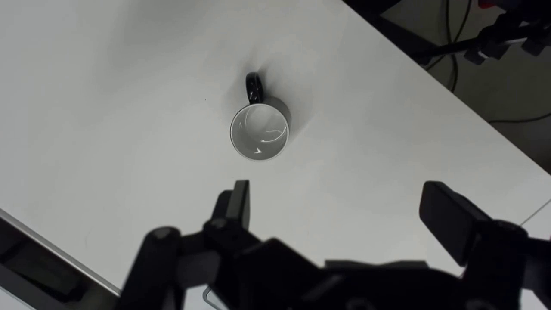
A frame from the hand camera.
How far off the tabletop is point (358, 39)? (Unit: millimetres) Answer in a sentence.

Its height is 0 mm.

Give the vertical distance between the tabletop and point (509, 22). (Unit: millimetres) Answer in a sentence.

Its height is 133 mm.

